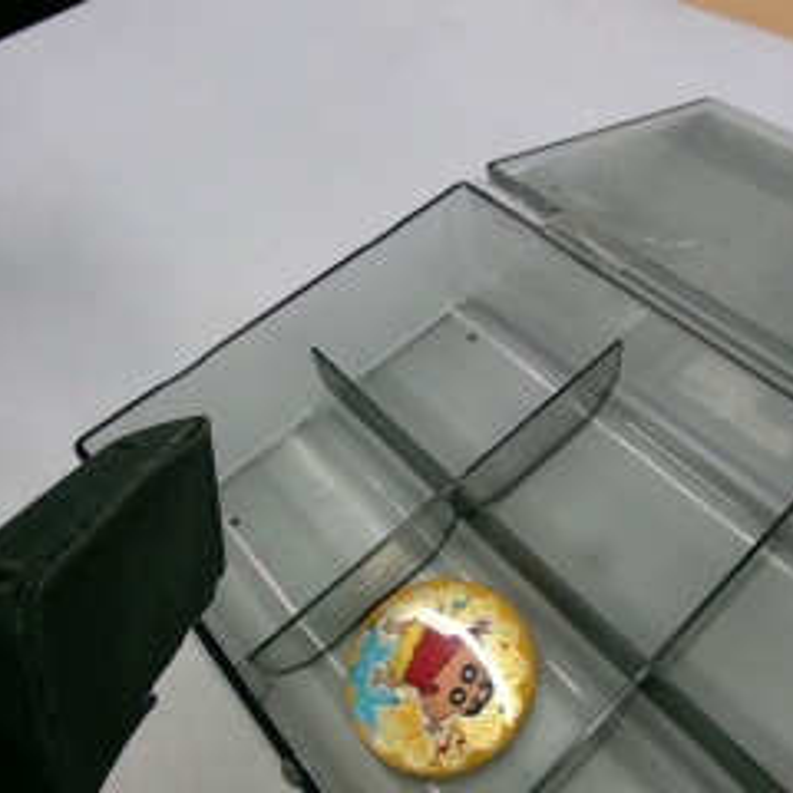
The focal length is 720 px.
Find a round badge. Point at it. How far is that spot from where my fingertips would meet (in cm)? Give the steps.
Where the fingertips would meet: pixel (534, 451), depth ≈ 11.2 cm
Round badge: pixel (441, 662), depth ≈ 16.3 cm
Forward = object depth - fingertip depth = 16.3 - 11.2 = 5.1 cm
Right of the fingertips ≈ -1.7 cm
Down from the fingertips ≈ 5.2 cm
Total distance = sqrt(forward^2 + right^2 + down^2) = sqrt(5.1^2 + (-1.7)^2 + 5.2^2) = 7.5 cm
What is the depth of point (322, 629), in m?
0.165
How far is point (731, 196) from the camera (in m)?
0.242
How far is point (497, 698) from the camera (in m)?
0.157
